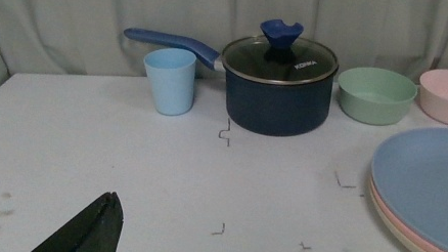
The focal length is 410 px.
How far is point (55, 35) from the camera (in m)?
0.676
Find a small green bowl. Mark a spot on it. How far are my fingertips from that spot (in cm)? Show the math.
Where the fingertips would meet: at (278, 196), depth ≈ 10.2 cm
Small green bowl: at (379, 105), depth ≈ 58.3 cm
Ahead = object depth - fingertip depth = 58.3 - 10.2 = 48.1 cm
Right of the fingertips ≈ 18.8 cm
Down from the fingertips ≈ -2.9 cm
Total distance = √(ahead² + right² + down²) = √(48.1² + 18.8² + (-2.9)²) = 51.7 cm
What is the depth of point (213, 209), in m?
0.454
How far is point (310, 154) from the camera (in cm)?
54.8
